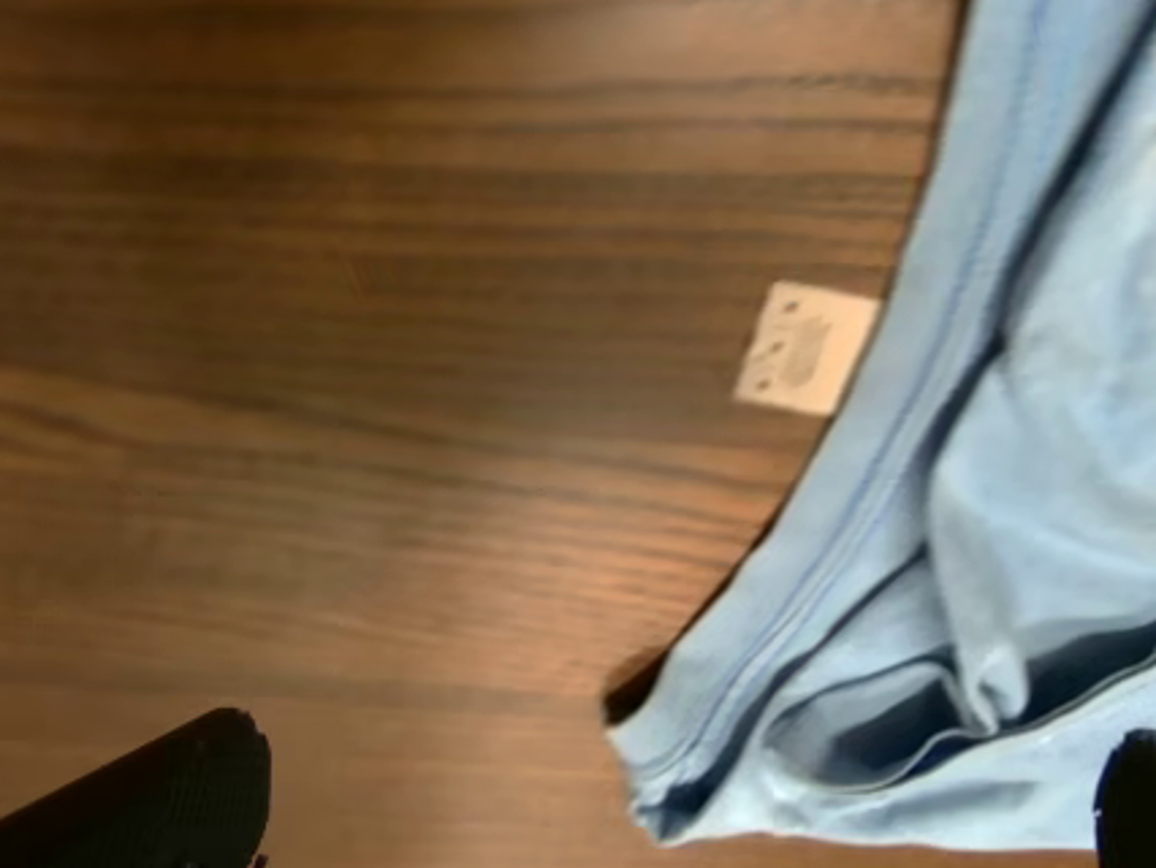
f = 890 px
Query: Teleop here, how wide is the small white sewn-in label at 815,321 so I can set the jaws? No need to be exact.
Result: around 2 centimetres
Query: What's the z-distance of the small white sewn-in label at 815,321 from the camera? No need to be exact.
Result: around 18 centimetres
